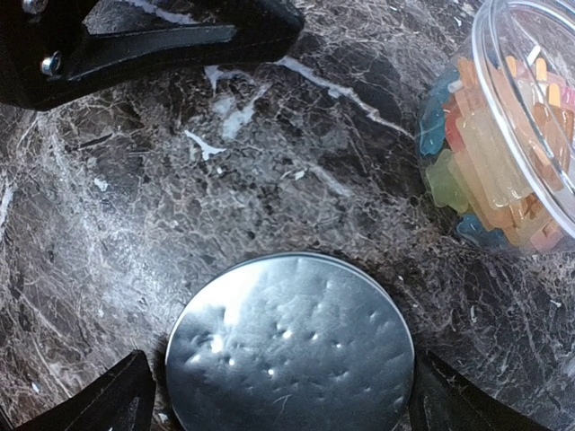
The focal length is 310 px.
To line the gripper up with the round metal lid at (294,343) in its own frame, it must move 0.016 m up.
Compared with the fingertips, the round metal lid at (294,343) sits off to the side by 0.004 m to the right.
